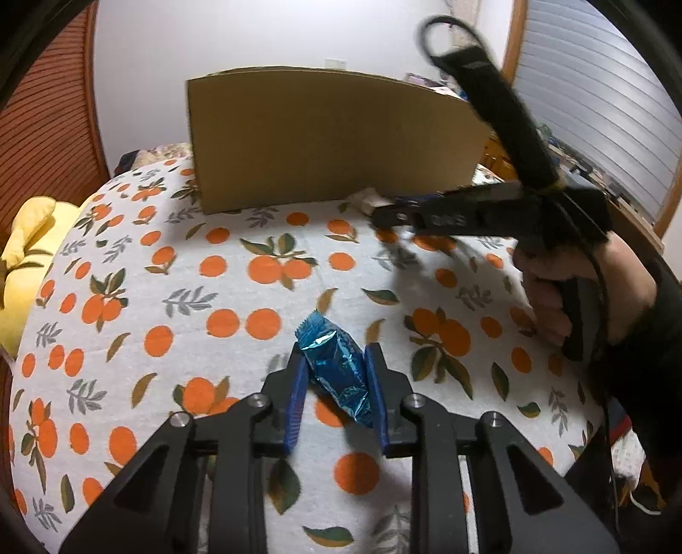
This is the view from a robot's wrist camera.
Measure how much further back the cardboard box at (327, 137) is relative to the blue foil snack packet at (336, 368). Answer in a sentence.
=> Relative to the camera, the cardboard box at (327, 137) is deeper than the blue foil snack packet at (336, 368) by 3.3 inches.
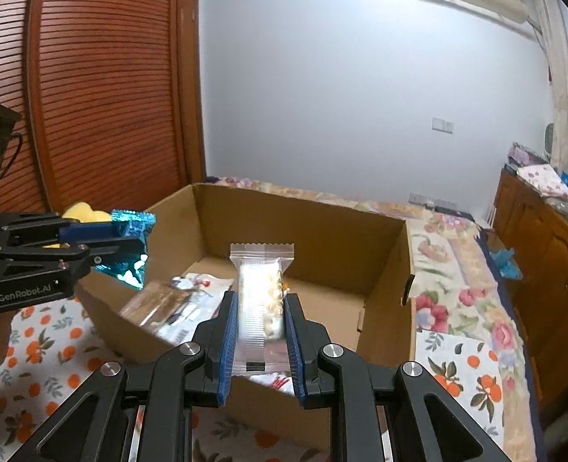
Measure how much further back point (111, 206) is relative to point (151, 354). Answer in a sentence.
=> Relative to the camera, point (111, 206) is deeper than point (151, 354) by 26.0 inches.
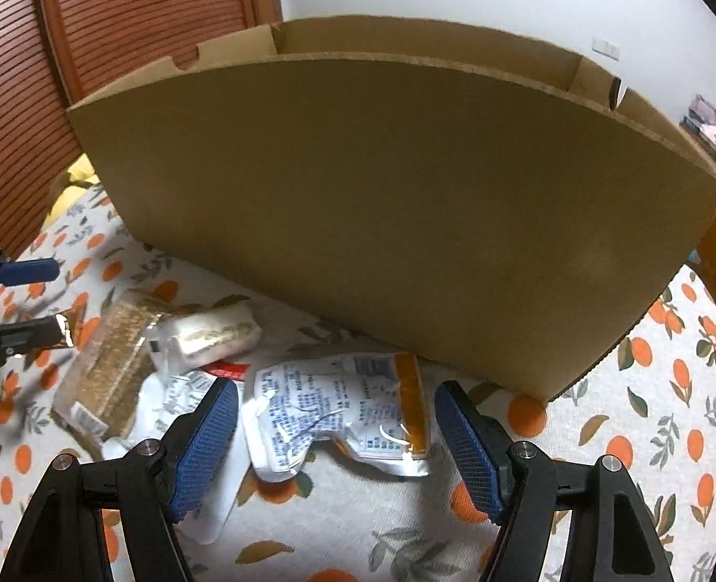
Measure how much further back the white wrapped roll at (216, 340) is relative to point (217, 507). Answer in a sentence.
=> Relative to the camera, the white wrapped roll at (216, 340) is deeper than point (217, 507) by 1.3 inches.
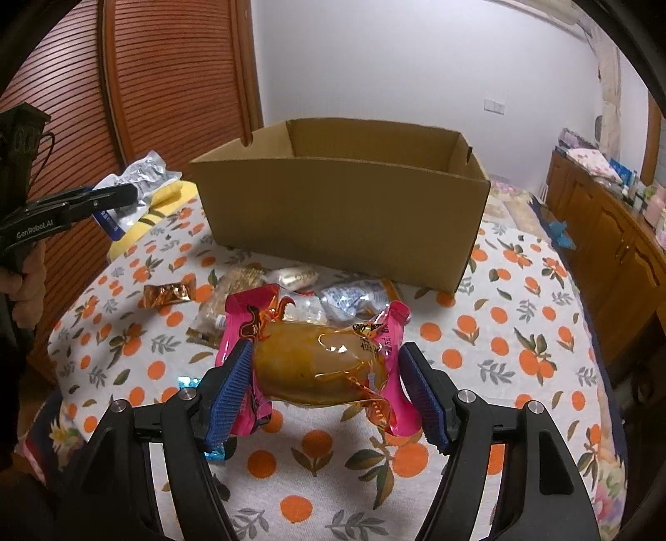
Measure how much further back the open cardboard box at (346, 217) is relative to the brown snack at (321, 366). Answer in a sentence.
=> Relative to the camera, the open cardboard box at (346, 217) is deeper than the brown snack at (321, 366) by 5.2 inches.
